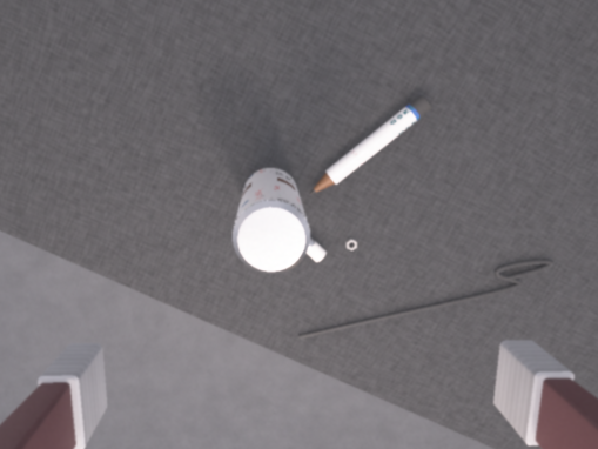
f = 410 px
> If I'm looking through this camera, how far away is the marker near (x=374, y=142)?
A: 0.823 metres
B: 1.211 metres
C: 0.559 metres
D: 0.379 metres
D: 0.379 metres
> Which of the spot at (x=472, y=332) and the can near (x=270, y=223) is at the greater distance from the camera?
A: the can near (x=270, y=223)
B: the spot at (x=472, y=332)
B: the spot at (x=472, y=332)
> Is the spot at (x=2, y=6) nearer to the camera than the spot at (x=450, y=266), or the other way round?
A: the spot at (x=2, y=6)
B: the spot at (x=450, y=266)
A: the spot at (x=2, y=6)
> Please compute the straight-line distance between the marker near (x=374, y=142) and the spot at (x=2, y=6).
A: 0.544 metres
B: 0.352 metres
B: 0.352 metres
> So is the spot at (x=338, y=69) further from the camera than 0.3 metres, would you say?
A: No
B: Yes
B: Yes
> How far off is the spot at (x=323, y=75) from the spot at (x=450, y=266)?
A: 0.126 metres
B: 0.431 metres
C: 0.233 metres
C: 0.233 metres
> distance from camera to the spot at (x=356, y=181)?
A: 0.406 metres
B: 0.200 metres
A: 0.406 metres
